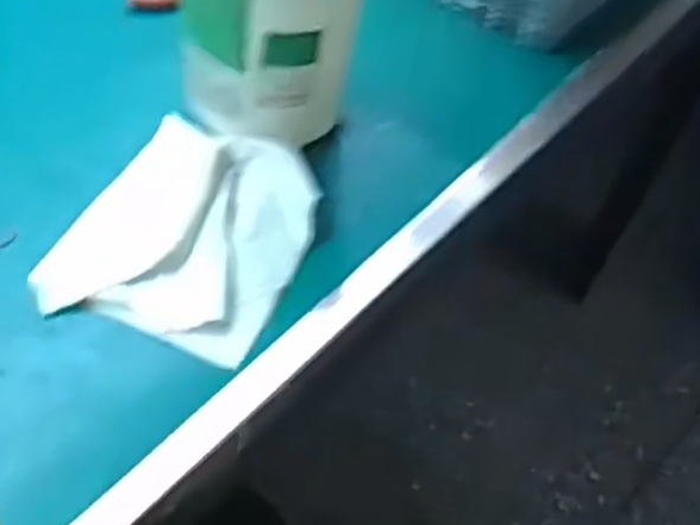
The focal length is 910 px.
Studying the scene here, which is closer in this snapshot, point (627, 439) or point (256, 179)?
point (256, 179)

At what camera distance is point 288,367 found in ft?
1.497

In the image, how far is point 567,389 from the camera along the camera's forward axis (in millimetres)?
1276

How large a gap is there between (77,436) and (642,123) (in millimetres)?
1007

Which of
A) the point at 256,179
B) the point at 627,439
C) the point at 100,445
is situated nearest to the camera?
the point at 100,445

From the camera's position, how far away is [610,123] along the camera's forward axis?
126.4 centimetres

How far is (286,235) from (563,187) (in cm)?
86.7

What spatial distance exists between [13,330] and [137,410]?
79 millimetres

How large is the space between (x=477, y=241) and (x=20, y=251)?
2.962 ft

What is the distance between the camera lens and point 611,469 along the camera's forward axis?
4.039 feet

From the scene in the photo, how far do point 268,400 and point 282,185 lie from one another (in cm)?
12.8

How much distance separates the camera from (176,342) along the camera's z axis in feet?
1.491

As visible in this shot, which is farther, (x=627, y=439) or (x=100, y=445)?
(x=627, y=439)

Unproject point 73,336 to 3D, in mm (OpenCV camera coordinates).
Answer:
(-142, 38, 453)

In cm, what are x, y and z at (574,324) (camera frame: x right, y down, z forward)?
(30.7, 8.5, 130.9)

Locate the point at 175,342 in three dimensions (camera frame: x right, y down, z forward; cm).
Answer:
(-8.9, 4.1, 45.5)

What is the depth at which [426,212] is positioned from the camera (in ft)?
1.763

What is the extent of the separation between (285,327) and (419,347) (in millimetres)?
823

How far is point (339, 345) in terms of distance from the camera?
1.575ft

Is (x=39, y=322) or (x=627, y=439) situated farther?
(x=627, y=439)

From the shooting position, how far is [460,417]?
1262mm

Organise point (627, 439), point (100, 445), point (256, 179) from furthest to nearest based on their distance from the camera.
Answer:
point (627, 439) > point (256, 179) > point (100, 445)

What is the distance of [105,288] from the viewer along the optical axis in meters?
0.464
